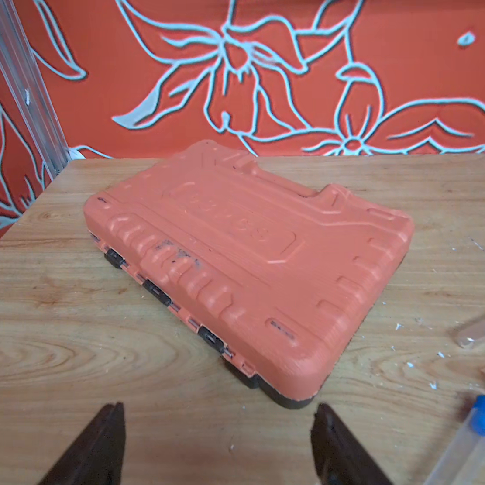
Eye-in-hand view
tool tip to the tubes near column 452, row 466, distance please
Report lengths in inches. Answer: My estimate: 6.8 inches.
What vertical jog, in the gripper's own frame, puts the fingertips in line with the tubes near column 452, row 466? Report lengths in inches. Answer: For the arm to point straight at the tubes near column 452, row 466, its up/down shift in the gripper's frame is 3.8 inches down.
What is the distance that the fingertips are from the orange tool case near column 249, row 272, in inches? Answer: 5.0 inches, roughly.
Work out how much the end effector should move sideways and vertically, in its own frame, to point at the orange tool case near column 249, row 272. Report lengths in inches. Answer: Go 0.9 inches to the right and 0.8 inches down.
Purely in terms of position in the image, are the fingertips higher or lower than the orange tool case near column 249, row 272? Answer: In the image, the fingertips appear lower than the orange tool case near column 249, row 272.
